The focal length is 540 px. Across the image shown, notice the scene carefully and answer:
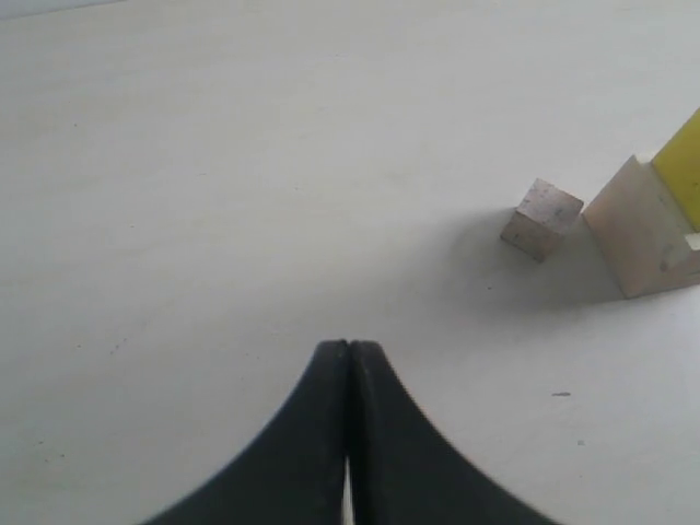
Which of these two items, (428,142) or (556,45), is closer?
(428,142)

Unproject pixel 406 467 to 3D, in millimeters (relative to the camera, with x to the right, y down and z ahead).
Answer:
(8, 30, 71)

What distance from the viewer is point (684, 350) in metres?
0.40

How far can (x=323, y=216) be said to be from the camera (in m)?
0.43

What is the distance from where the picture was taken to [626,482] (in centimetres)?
34.9

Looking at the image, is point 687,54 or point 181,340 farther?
point 687,54

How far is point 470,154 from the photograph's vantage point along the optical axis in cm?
47.3

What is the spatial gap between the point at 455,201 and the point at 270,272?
0.538ft

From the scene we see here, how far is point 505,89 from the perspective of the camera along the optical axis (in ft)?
1.69

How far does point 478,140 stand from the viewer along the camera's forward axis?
18.95 inches

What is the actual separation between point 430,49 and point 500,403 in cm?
34.1

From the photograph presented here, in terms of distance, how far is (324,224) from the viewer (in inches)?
16.86

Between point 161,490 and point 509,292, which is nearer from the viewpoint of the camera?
point 161,490

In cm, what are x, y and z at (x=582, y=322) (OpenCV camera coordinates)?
(17.4, 6.2, 40.2)

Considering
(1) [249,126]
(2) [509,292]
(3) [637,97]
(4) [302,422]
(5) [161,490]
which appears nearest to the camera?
(4) [302,422]

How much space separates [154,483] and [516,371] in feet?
0.81

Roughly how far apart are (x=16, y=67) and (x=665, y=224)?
1.780ft

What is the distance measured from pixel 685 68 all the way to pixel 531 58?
15.7 centimetres

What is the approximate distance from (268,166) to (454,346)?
0.21 m

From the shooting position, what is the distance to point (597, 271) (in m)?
0.42

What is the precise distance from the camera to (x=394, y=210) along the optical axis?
1.442 feet

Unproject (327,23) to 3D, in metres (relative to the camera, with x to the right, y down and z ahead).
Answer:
(-0.020, -0.215, 0.542)

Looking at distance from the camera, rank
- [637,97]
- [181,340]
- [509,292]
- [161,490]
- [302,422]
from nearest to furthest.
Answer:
[302,422] → [161,490] → [181,340] → [509,292] → [637,97]
